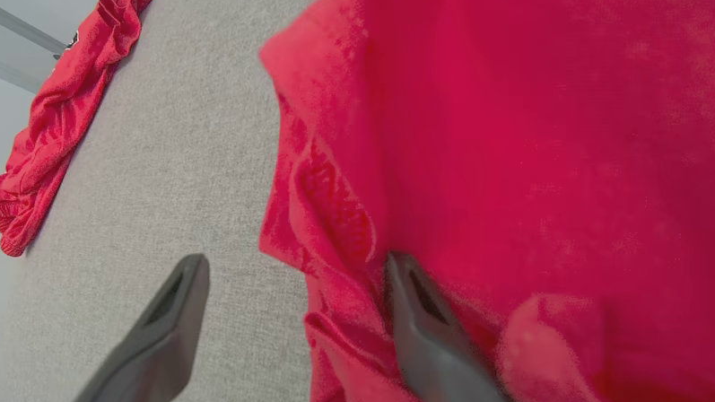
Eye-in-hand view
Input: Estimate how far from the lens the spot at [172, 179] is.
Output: Roughly 0.247 m.
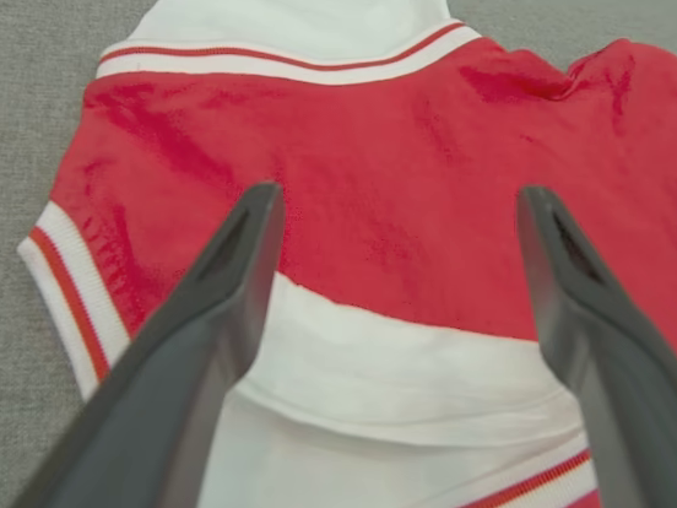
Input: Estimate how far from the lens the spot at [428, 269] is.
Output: Roughly 0.199 m.
